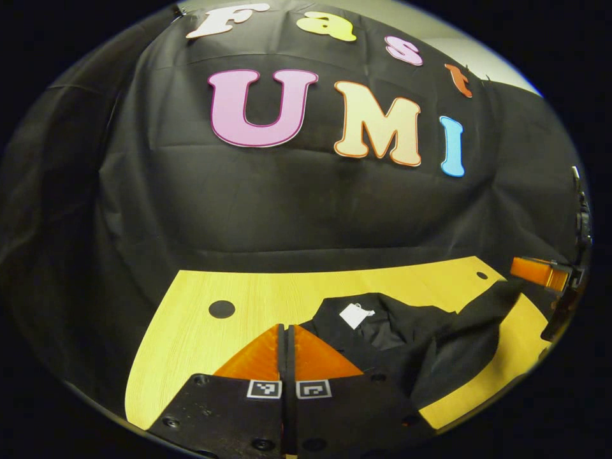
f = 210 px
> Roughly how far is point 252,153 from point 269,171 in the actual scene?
approximately 7.3 cm
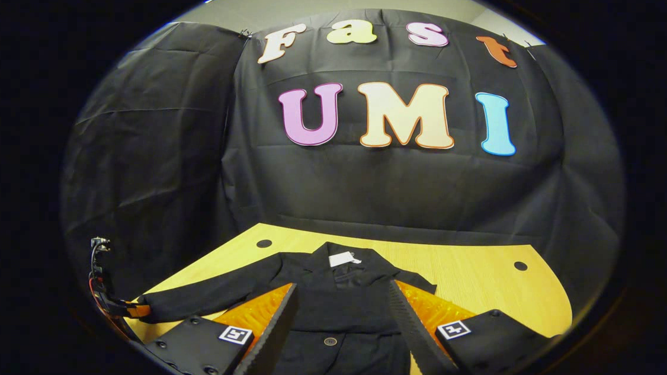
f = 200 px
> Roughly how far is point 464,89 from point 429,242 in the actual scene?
approximately 76.5 cm
